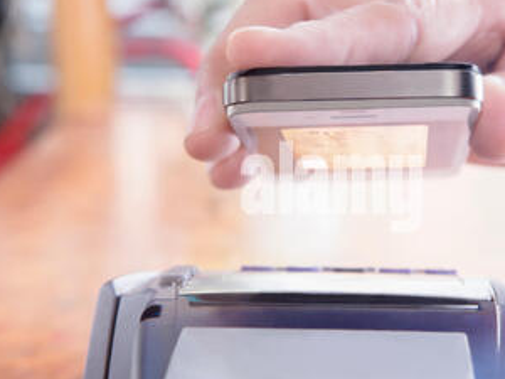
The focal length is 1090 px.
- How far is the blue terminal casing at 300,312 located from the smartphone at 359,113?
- 44 mm
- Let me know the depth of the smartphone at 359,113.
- 233 mm
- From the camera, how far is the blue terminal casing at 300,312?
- 235 mm
